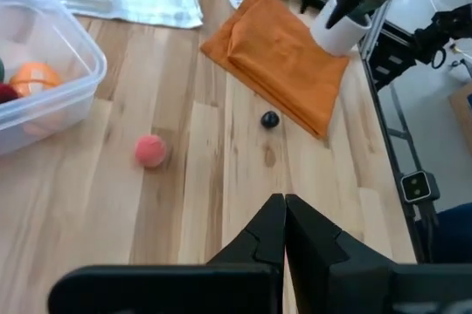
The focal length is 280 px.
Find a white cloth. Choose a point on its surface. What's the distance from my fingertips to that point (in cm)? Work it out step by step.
Where the fingertips would meet: pixel (289, 209), depth ≈ 11.0 cm
White cloth: pixel (184, 14), depth ≈ 41.8 cm
Forward = object depth − fingertip depth = 41.8 − 11.0 = 30.8 cm
Right of the fingertips ≈ -12.6 cm
Down from the fingertips ≈ -23.5 cm
Straight-line distance = √(forward² + right² + down²) = √(30.8² + (-12.6)² + (-23.5)²) = 40.7 cm
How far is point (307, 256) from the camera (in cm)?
7.3
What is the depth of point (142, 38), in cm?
36.3
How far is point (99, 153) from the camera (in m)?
0.28
